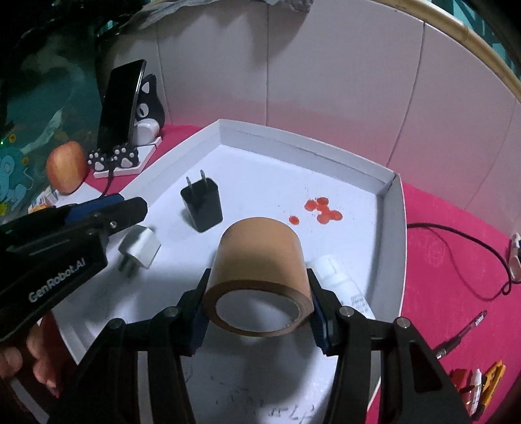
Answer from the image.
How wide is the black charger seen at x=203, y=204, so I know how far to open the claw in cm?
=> 2.9cm.
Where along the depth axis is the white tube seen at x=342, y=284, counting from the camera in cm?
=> 11.7cm.
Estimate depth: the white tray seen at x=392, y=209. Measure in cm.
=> 17.7cm.
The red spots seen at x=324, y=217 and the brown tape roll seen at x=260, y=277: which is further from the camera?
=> The red spots.
